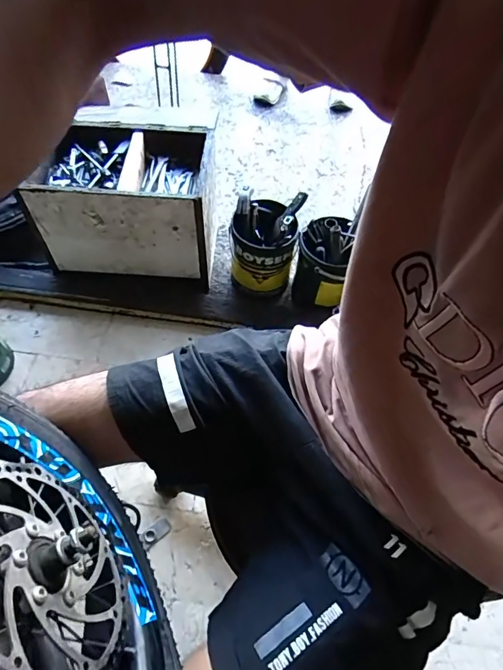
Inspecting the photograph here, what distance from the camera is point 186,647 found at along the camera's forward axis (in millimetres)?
742

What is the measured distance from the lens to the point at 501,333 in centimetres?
20.2

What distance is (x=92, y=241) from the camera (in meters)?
1.011

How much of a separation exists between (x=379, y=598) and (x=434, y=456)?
0.160m

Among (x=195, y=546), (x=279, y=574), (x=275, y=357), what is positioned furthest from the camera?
(x=195, y=546)

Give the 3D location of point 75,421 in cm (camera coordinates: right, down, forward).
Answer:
(-18.7, 9.1, 44.8)

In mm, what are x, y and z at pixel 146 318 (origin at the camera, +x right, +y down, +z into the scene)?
(-273, -43, 1095)

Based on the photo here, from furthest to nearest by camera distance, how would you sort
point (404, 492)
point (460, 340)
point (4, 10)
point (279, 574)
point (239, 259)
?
point (239, 259) → point (279, 574) → point (404, 492) → point (460, 340) → point (4, 10)

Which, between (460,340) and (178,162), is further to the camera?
(178,162)

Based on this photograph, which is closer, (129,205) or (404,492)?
(404,492)

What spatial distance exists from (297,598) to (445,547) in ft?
0.463

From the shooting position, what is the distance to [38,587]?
0.248 meters

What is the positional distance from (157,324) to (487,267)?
97.0 centimetres

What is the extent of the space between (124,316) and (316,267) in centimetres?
50.6

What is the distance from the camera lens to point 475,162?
0.593ft

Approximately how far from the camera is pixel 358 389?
32.3 cm

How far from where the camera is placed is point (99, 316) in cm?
109.3

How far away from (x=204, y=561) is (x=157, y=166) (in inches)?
35.44

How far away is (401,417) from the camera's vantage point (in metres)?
0.312

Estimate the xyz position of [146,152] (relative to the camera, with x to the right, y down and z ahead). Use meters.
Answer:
(-0.263, -0.458, 1.060)

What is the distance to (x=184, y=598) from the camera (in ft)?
2.553

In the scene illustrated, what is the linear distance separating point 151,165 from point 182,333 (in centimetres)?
42.6

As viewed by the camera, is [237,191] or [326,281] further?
[237,191]
